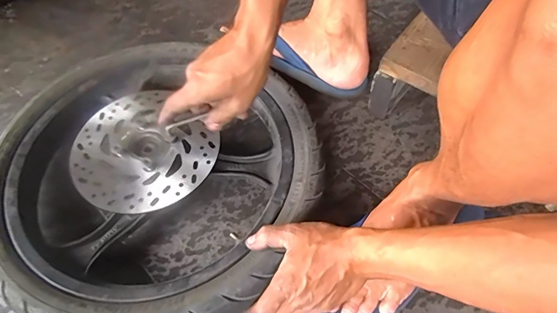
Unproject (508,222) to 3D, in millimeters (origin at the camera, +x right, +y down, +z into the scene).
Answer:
(184, 53, 301)

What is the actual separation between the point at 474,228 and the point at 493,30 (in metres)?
0.18

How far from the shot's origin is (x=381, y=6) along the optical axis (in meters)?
0.74

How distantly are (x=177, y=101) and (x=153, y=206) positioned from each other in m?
0.13

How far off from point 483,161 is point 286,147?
31.4cm

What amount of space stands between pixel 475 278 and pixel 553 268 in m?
0.06

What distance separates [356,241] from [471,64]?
0.23 m

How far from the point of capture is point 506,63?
170 millimetres

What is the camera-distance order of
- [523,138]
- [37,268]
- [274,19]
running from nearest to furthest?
[523,138]
[274,19]
[37,268]

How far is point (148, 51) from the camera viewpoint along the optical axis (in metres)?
0.62

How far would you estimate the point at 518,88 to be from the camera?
0.540 feet

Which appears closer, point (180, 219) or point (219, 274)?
point (219, 274)

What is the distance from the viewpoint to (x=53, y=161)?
1.809ft

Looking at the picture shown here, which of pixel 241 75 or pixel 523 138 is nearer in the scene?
pixel 523 138

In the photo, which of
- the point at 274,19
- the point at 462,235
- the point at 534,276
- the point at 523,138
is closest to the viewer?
the point at 523,138

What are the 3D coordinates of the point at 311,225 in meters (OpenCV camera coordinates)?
(0.038, 0.078, 0.427)

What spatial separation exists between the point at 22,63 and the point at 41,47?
0.05m

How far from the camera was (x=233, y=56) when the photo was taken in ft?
1.33

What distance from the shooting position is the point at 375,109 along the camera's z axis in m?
0.60

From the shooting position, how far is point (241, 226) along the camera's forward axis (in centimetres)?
52.6

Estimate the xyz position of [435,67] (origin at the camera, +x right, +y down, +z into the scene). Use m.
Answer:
(0.214, -0.121, 0.526)

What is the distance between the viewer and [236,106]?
432 millimetres

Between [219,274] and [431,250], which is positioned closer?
[431,250]
